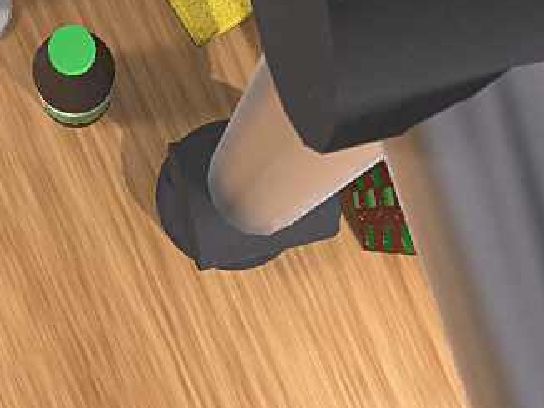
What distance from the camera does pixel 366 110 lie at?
11.31 inches

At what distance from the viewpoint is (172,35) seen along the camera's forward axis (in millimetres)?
910

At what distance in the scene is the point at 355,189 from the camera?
0.92 m

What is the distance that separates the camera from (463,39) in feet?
0.91

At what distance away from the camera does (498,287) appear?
0.32 metres

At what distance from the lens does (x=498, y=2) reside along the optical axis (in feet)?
0.91
